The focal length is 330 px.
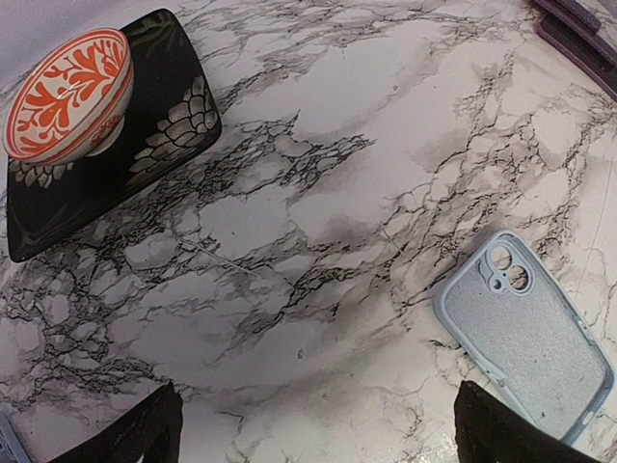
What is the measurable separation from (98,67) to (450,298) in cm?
30.7

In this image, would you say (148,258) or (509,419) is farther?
(148,258)

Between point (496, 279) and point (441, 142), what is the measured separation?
10.2 cm

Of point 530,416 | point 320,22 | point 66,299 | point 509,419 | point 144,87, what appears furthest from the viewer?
point 320,22

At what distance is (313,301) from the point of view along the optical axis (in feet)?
0.60

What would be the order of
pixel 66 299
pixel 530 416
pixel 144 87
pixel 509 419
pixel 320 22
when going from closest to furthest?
pixel 509 419 → pixel 530 416 → pixel 66 299 → pixel 144 87 → pixel 320 22

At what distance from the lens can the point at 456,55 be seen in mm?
240

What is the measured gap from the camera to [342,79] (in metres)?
0.23

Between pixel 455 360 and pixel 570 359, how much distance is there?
92 millimetres

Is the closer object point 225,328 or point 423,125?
point 225,328

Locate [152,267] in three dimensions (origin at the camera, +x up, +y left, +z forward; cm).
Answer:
(-1.9, 10.4, 19.1)

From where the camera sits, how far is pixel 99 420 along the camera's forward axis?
0.529 ft

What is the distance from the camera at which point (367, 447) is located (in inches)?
6.21

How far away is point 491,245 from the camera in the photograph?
0.621ft

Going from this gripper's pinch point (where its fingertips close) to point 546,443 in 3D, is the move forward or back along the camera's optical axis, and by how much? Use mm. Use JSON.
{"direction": "back", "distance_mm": 42}

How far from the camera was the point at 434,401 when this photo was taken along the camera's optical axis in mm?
164

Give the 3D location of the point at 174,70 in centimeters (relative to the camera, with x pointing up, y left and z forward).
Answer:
(13.4, 11.2, 22.1)

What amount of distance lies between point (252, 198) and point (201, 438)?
6.00 inches

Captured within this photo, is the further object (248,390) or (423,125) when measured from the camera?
(423,125)

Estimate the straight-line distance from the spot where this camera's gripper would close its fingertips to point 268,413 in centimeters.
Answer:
9.0

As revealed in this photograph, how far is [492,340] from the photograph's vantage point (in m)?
0.17

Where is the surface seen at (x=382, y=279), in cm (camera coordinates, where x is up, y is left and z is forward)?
(-2.4, -3.9, 18.6)

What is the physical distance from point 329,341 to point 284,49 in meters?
0.23

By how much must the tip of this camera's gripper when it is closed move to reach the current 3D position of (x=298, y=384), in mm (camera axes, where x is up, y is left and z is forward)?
(-29, 10, 77)

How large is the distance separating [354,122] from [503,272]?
0.14 meters

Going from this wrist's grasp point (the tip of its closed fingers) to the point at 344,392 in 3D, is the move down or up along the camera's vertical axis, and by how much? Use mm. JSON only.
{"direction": "down", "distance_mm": 33}

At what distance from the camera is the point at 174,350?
17.6cm
